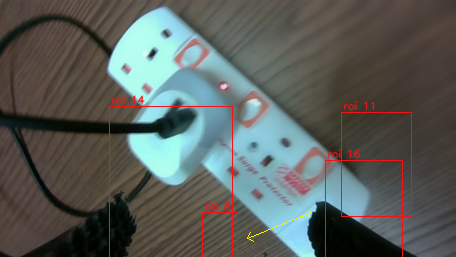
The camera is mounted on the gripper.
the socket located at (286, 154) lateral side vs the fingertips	right
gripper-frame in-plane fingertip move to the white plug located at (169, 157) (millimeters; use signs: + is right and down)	[-32, -1]
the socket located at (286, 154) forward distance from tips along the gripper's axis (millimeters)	56
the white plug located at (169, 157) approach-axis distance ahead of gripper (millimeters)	40
